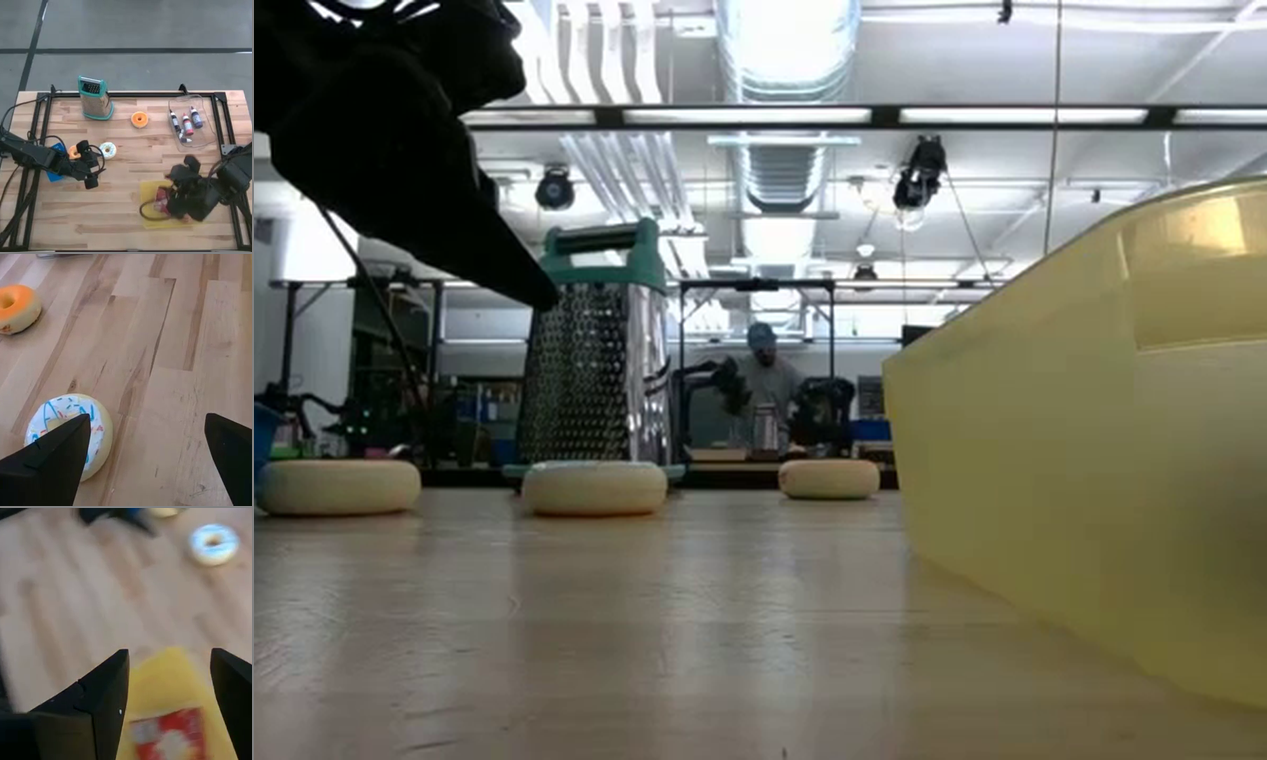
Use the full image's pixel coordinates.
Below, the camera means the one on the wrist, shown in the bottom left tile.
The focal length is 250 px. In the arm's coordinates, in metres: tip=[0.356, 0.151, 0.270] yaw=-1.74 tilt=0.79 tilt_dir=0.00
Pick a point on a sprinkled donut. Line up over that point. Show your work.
Sprinkled donut: at (215, 542)
Spot straight below the gripper: (189, 708)
Error right in the picture ≈ 0.063 m
Error up in the picture ≈ 0.286 m
Picture right, in the arm's axes = (cos(yaw), sin(yaw)) = (cos(-1.74), sin(-1.74)) = (-0.168, -0.986)
Picture up, in the arm's axes = (-sin(yaw), cos(yaw)) = (0.986, -0.168)
Move = error right · picture right + error up · picture up = 0.063 · (-0.168, -0.986) + 0.286 · (0.986, -0.168) = (0.271, -0.110) m
Target = tip + move = (0.356, 0.151) + (0.271, -0.110) = (0.627, 0.041) m
Length of the move = √(0.271² + (-0.110)²) = 0.292 m
Already lined up (within 0.02 m)? 0.292 ≥ 0.02, so no
